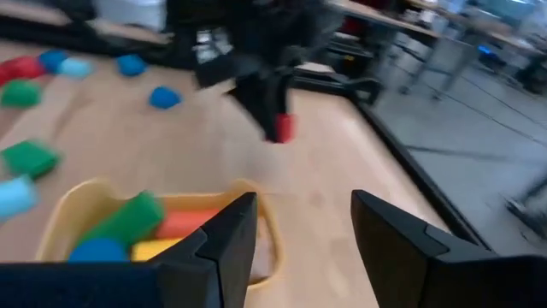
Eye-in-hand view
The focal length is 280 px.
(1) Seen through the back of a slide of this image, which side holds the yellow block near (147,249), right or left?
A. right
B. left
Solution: A
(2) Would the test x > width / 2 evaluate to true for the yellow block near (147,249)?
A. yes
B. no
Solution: B
